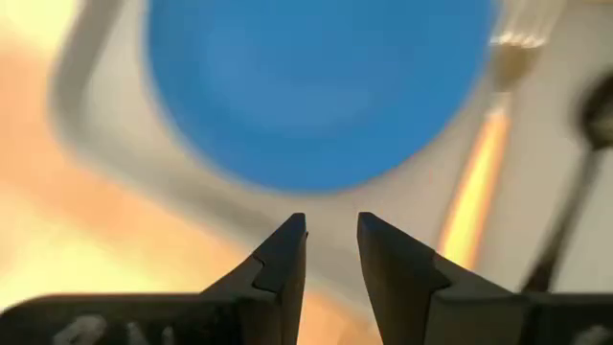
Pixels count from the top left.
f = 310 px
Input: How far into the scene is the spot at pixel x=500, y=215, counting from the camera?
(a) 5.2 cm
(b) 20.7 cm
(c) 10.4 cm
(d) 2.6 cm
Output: b
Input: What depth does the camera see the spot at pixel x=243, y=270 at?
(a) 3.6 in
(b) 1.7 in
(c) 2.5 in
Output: c
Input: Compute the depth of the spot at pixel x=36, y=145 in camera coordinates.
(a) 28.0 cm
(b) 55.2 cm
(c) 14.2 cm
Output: a
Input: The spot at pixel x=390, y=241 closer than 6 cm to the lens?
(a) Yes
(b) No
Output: b
